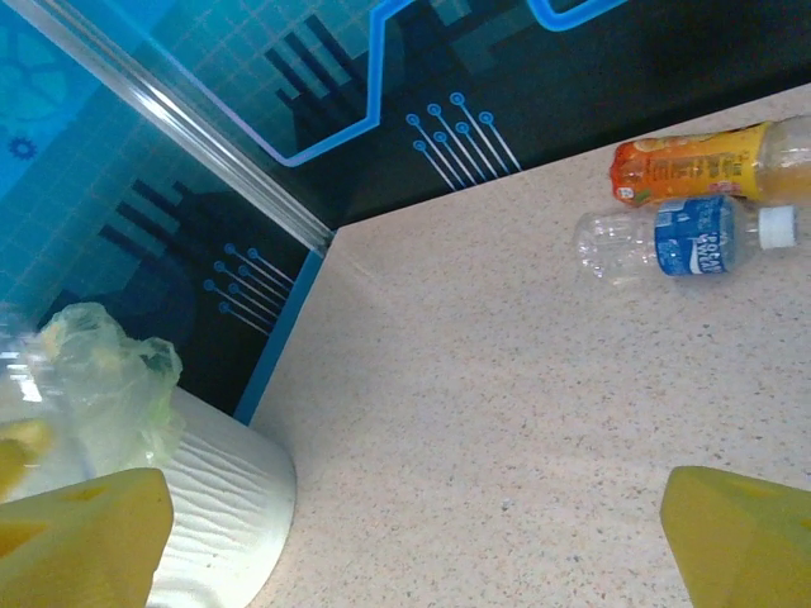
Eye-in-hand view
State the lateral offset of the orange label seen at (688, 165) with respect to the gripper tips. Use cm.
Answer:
Right by 23.7 centimetres.
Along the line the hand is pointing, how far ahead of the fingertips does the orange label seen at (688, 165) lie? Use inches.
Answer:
14.3 inches.
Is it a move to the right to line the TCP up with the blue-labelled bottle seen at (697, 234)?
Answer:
Yes.
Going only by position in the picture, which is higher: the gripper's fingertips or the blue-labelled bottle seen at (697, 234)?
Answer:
The blue-labelled bottle seen at (697, 234).
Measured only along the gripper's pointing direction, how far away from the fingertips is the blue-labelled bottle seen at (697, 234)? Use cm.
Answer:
29.5 centimetres.
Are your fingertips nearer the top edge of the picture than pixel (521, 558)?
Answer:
Yes.
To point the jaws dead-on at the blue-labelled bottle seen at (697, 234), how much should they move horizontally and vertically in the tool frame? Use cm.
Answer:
Right by 21.9 centimetres, then down by 4.3 centimetres.
